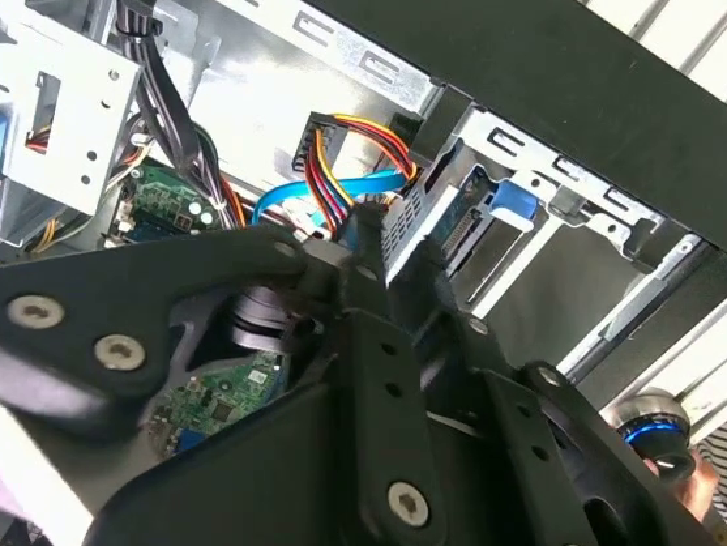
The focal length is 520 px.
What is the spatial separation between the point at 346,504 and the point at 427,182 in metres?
0.19

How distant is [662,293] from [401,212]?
0.12 meters

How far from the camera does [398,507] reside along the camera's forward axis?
2.43 inches

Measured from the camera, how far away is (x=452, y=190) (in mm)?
198

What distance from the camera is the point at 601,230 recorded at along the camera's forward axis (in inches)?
7.65

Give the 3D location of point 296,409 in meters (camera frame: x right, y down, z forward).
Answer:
(-0.010, 0.021, 0.079)

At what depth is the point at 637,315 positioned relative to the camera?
19.9cm

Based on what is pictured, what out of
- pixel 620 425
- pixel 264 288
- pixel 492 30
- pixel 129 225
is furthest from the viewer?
pixel 620 425

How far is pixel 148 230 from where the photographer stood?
1.118ft

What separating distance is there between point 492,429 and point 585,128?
0.11 metres

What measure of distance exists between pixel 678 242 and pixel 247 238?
0.15 metres

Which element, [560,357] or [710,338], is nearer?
[560,357]

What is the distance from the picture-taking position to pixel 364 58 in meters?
0.15

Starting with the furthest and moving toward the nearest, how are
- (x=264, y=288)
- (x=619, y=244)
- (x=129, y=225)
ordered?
(x=129, y=225), (x=619, y=244), (x=264, y=288)

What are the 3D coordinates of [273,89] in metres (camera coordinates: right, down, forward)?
(-0.056, -0.114, 0.323)

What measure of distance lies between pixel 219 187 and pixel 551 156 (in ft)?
0.57

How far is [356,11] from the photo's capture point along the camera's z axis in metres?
0.14

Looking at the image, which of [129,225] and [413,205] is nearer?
[413,205]

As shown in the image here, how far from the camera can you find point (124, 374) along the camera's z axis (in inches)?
2.59

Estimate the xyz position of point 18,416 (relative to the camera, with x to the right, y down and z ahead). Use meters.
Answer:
(-0.043, 0.018, 0.063)

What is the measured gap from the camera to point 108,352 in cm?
6.8

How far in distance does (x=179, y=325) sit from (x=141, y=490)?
36mm

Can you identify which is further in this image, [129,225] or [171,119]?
[129,225]
